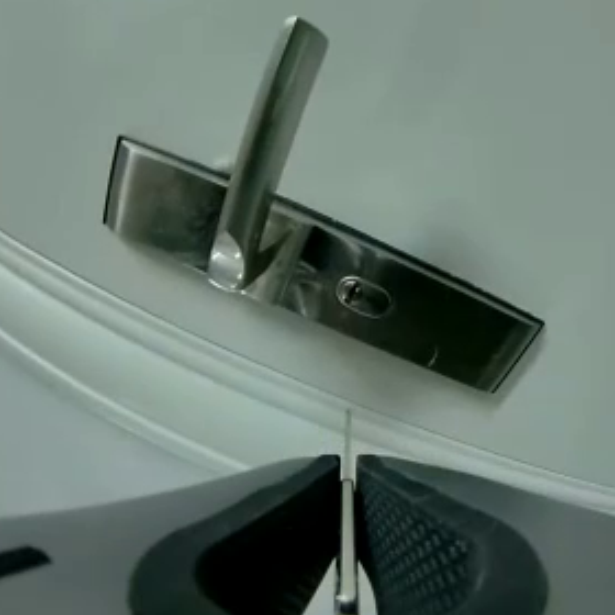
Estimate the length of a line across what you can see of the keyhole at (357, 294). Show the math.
Real size ≈ 3.8 cm
Opposite edges: (337, 284), (388, 309)
Size in pixels = sqrt((388 - 337)^2 + (309 - 284)^2) = 57 px
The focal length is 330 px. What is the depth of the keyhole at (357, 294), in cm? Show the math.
Distance = focal length * real size / size in pixels = 330 * 3.8 / 57 = 22.0 cm
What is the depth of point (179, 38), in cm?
17.3
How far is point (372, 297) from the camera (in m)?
0.218
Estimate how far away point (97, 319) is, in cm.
25.0
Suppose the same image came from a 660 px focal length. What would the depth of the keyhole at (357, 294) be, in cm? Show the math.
Distance = focal length * real size / size in pixels = 660 * 3.8 / 57 = 44.0 cm
